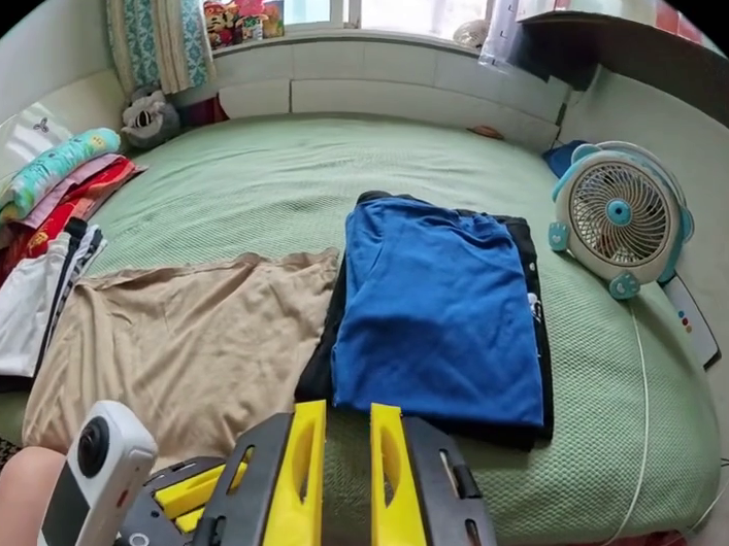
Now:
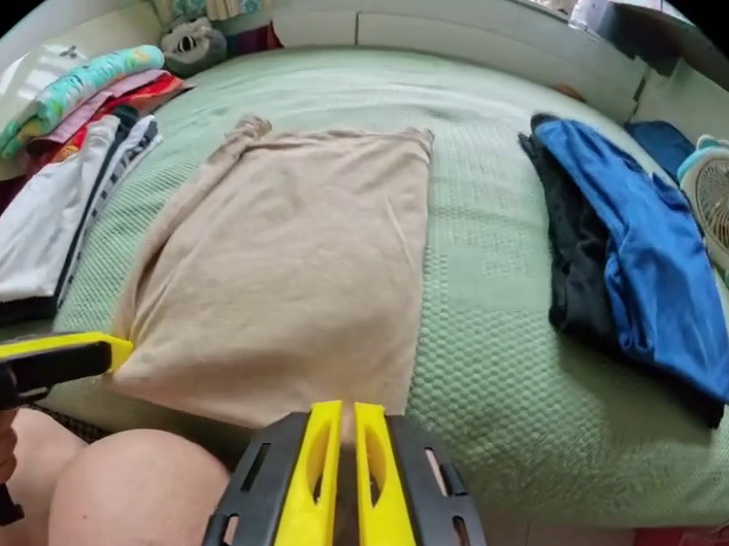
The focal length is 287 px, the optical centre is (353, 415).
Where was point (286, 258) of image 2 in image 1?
[152, 365]
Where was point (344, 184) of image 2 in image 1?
[195, 302]
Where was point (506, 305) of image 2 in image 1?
[272, 382]
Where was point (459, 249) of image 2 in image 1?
[253, 344]
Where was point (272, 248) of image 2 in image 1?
[147, 358]
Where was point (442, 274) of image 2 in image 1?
[236, 366]
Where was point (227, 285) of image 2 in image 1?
[122, 384]
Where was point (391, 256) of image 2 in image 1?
[204, 359]
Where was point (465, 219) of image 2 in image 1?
[268, 317]
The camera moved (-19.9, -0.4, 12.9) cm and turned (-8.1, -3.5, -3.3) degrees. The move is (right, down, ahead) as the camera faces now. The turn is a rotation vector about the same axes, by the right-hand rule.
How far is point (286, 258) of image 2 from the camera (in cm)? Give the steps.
In image 1: (152, 365)
Lens distortion: too large to triangulate
Depth by eye ≈ 21.3 cm
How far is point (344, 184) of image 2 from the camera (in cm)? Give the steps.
In image 1: (195, 302)
Lens distortion: too large to triangulate
Depth by eye ≈ 23.8 cm
